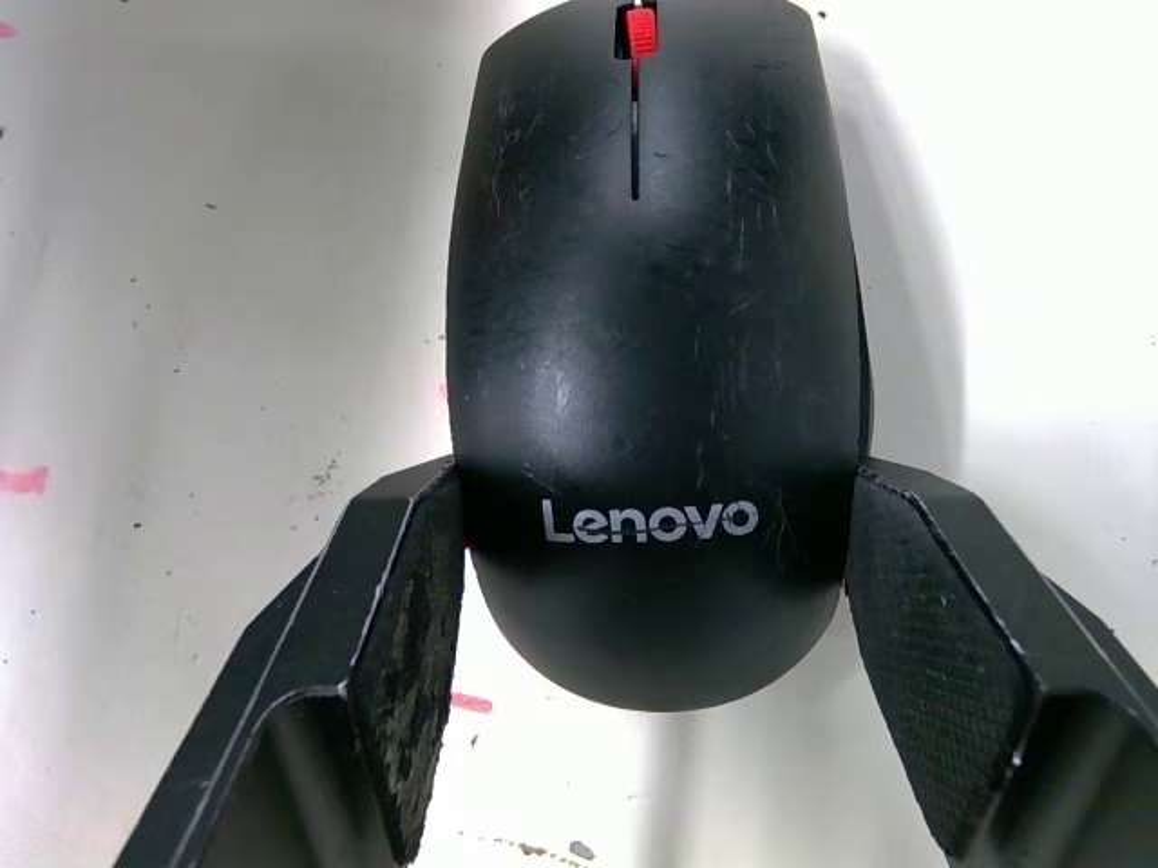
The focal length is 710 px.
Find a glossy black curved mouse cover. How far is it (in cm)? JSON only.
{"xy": [654, 366], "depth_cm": 8.4}
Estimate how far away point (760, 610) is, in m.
0.086
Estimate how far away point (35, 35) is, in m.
0.151
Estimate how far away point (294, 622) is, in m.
0.060
